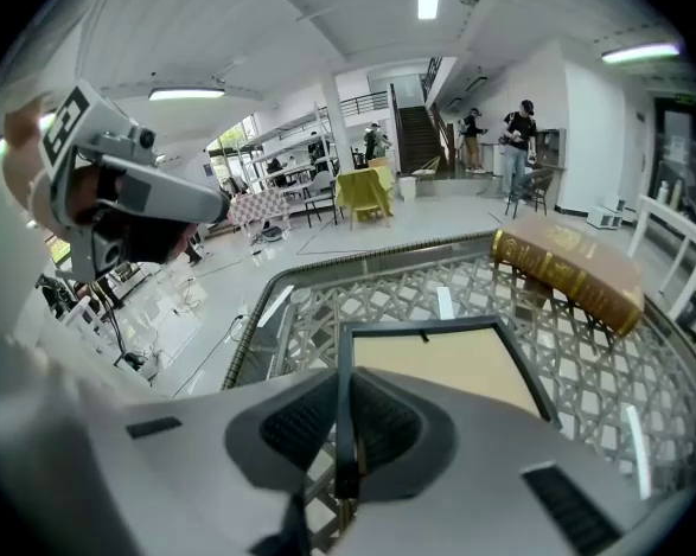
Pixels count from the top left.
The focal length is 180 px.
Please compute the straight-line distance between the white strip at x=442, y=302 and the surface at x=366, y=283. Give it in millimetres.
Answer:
110 millimetres
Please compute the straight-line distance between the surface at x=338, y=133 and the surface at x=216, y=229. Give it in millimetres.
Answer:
3920 millimetres
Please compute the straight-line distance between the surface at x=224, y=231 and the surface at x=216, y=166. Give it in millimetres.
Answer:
3504 millimetres
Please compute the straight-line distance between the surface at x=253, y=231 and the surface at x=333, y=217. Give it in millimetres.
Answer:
1631 millimetres
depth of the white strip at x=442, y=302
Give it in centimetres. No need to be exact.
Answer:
21 centimetres
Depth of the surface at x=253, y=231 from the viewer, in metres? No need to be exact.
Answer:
3.18 metres
